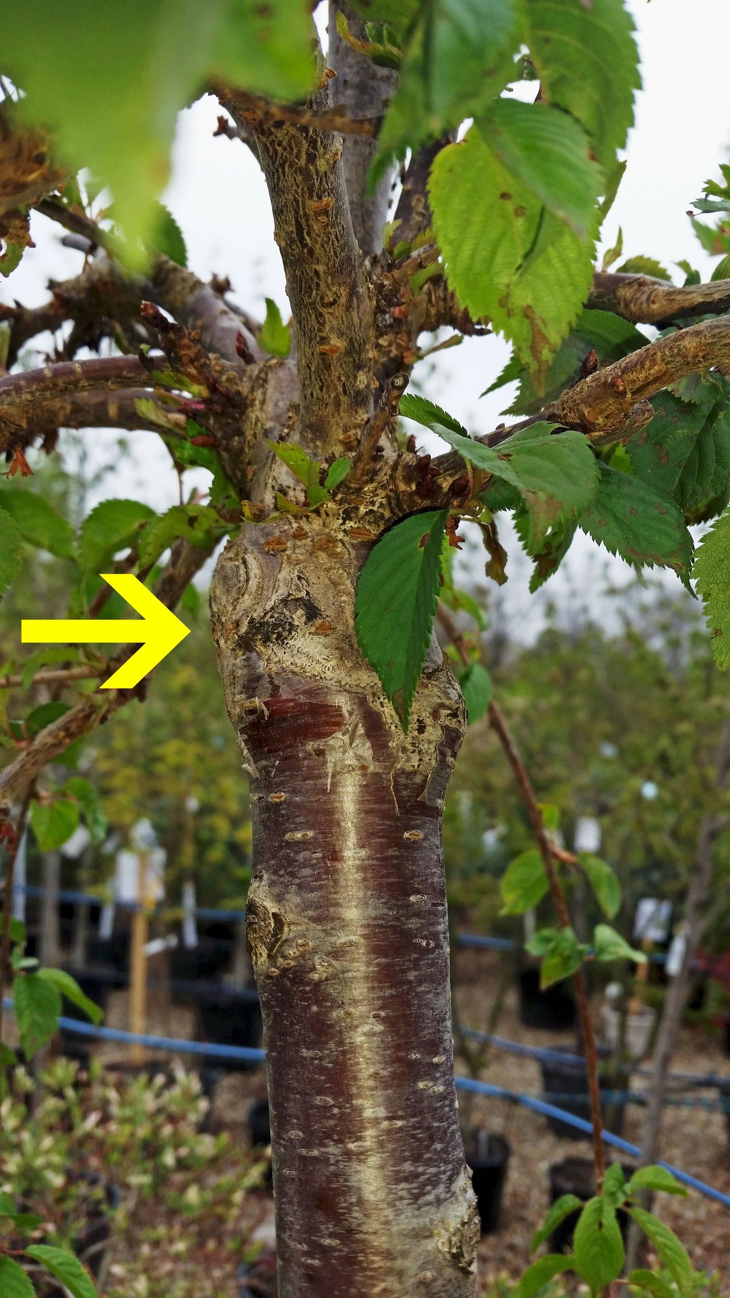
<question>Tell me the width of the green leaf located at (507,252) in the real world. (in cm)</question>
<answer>~4.3 cm</answer>
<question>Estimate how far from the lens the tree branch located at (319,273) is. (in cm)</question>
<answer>~45.5 cm</answer>
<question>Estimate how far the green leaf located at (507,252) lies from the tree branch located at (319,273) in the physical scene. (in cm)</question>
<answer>~11.9 cm</answer>
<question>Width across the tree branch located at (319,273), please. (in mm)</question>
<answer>~26 mm</answer>
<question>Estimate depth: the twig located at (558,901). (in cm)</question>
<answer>~68.7 cm</answer>
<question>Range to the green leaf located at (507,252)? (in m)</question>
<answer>~0.352 m</answer>
